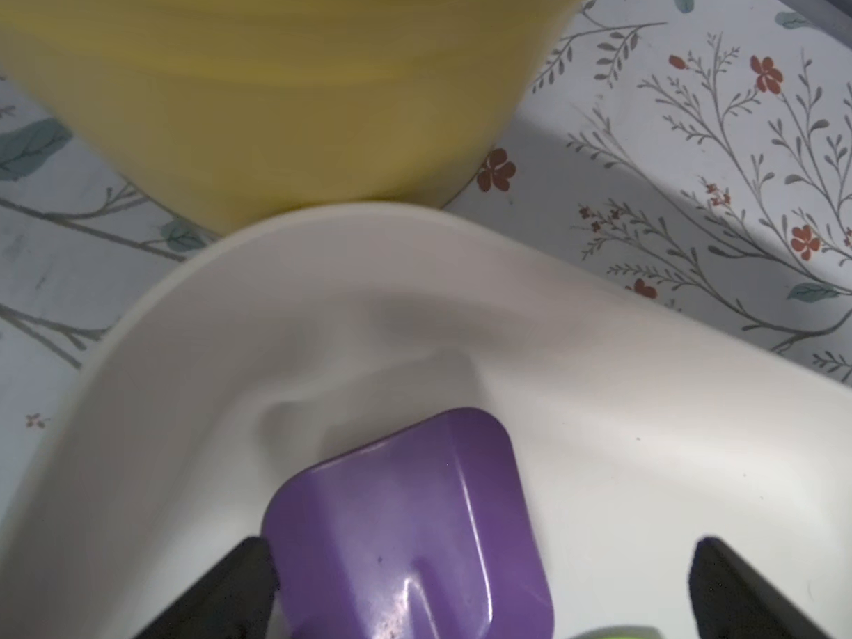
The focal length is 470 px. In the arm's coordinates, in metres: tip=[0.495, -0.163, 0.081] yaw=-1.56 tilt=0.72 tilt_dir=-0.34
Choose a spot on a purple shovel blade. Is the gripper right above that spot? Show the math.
Purple shovel blade: pixel (417, 607)
Going straight down, the gripper lands at: (436, 510)
Offset right in the image ~ -0.004 m
Offset up in the image ~ -0.024 m
Image right, in the arm's axes = (cos(yaw), sin(yaw)) = (cos(-1.56), sin(-1.56)) = (0.011, -1.000)
Image up, in the arm's axes = (-sin(yaw), cos(yaw)) = (1.000, 0.011)
Move = offset right * image right + offset up * image up = -0.004 * (0.011, -1.000) + (-0.024) * (1.000, 0.011) = (-0.024, 0.004) m
Goal = tip + move = (0.495, -0.163) + (-0.024, 0.004) = (0.471, -0.159) m
Length of the move = sqrt((-0.024)**2 + 0.004**2) = 0.024 m
Lined up (within 0.02 m)? 0.024 >= 0.02, so no
